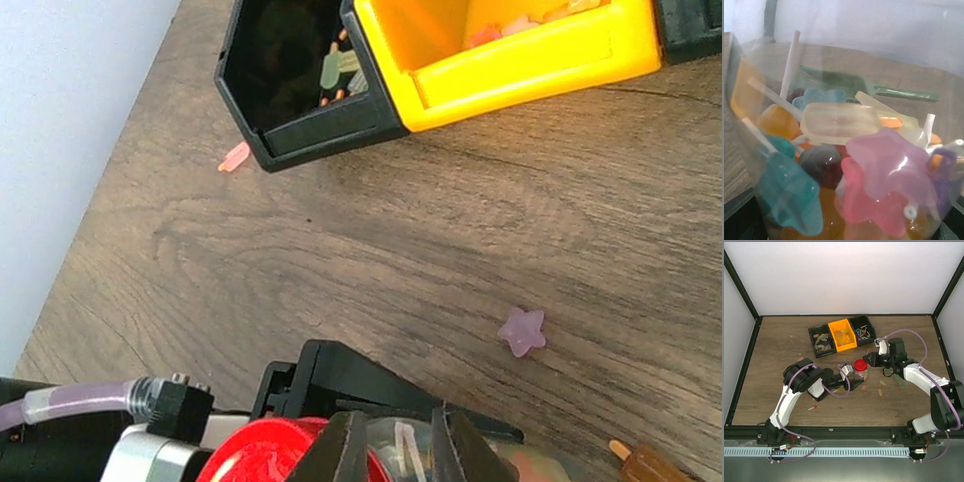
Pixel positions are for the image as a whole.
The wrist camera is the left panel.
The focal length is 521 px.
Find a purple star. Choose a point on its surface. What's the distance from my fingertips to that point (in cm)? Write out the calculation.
Where the fingertips would meet: at (396, 442), depth ≈ 9.5 cm
Purple star: at (523, 330), depth ≈ 22.3 cm
Forward = object depth − fingertip depth = 22.3 − 9.5 = 12.8 cm
Right of the fingertips ≈ 5.6 cm
Down from the fingertips ≈ -0.2 cm
Straight-line distance = √(forward² + right² + down²) = √(12.8² + 5.6² + (-0.2)²) = 14.0 cm
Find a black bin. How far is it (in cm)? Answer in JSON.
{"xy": [272, 68], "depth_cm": 34.7}
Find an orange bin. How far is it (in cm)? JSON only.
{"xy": [524, 68], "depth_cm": 22.1}
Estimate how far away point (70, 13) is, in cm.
61.9
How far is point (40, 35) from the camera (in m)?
0.60
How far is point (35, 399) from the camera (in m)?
0.17
